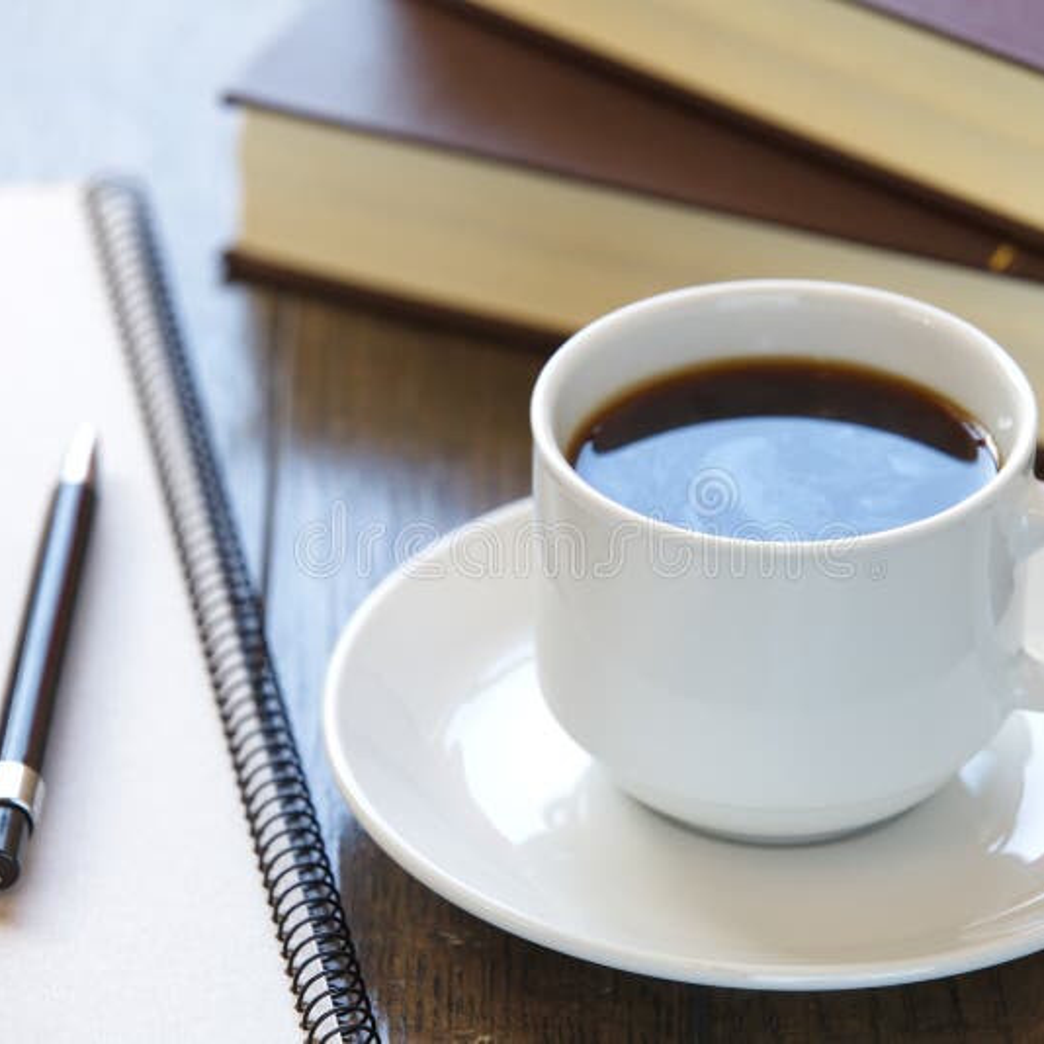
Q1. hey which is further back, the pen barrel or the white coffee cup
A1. the pen barrel

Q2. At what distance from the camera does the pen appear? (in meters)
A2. 0.479 meters

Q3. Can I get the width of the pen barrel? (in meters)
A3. 0.008 meters

